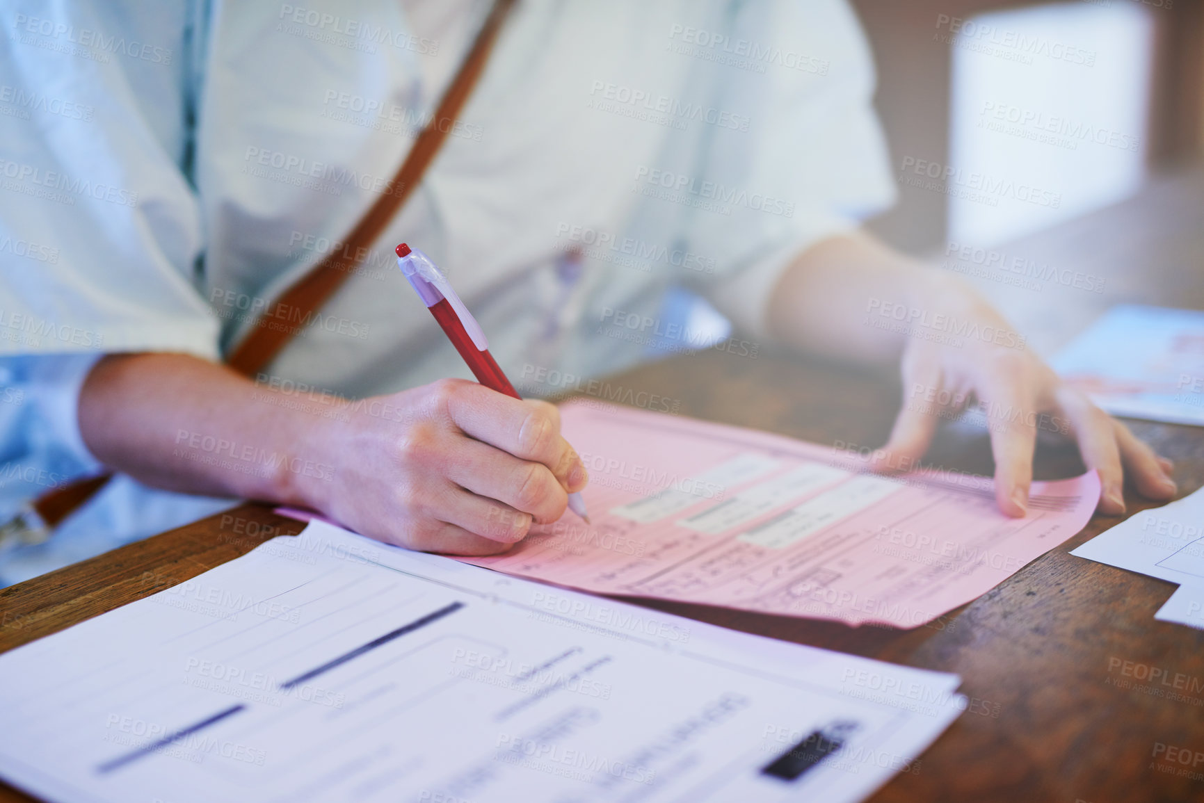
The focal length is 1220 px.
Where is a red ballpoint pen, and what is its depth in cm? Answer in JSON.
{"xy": [461, 330], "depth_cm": 47.7}
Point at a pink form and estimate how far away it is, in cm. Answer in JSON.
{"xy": [777, 521], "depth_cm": 49.1}
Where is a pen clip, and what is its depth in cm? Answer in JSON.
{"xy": [444, 289], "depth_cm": 47.2}
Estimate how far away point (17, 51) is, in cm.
55.2
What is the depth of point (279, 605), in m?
0.436
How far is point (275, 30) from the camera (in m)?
0.630
